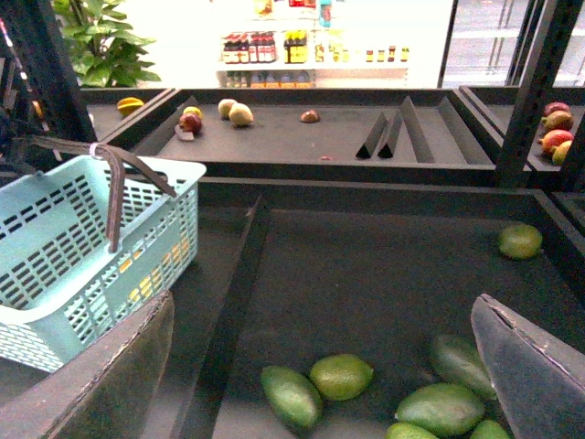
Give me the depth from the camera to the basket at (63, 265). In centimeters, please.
Around 68.2 cm.
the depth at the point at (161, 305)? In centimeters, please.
Close to 9.1 cm.
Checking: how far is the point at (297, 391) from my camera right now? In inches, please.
The camera is 18.1 in from the point at (297, 391).
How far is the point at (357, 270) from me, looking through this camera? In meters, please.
It's roughly 0.719 m from the lens.
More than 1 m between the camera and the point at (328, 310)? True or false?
false
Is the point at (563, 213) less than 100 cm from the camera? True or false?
true
